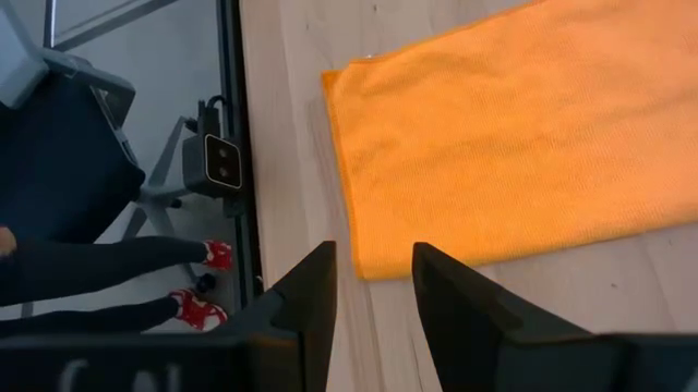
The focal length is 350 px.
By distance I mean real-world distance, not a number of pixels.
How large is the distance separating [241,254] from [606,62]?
332 millimetres

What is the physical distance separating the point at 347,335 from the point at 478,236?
127 mm

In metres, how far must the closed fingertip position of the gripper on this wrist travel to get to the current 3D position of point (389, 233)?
0.17

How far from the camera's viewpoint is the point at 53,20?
1.91 meters

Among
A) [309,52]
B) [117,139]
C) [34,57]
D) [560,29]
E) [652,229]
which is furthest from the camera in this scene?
[117,139]

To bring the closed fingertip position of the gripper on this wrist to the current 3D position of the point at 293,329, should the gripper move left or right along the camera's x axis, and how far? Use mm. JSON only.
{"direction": "left", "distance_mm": 19}

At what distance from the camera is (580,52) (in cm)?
26.5

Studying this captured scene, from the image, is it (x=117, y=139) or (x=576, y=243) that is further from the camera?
(x=117, y=139)

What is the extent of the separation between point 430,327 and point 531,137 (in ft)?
0.71

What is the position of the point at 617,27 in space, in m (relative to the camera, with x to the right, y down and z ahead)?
(0.199, -0.126, 0.260)

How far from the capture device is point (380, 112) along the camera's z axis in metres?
0.30

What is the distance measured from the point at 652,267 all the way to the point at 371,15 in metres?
0.30

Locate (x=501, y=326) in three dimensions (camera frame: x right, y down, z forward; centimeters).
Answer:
(2.6, 2.2, 6.1)

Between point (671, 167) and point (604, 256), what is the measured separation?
0.07m

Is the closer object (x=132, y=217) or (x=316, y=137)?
(x=316, y=137)

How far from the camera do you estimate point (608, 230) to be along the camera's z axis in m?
0.24

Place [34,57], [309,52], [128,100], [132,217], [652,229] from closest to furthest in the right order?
[652,229], [309,52], [34,57], [128,100], [132,217]

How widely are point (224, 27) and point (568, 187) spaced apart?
0.37 m

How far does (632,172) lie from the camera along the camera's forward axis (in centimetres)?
23.9

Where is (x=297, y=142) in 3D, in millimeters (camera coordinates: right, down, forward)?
(-48, -51, 331)

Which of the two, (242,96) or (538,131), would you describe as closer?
(538,131)

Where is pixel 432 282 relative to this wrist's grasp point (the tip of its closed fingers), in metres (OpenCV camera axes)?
(0.011, 0.003, -0.018)

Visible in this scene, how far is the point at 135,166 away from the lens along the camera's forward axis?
0.83 metres

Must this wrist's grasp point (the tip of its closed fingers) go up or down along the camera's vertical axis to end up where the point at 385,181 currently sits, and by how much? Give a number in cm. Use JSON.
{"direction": "up", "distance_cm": 3.2}

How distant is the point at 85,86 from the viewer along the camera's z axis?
896mm

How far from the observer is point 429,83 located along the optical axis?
29.3cm

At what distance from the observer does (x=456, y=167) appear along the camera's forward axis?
27.4 cm
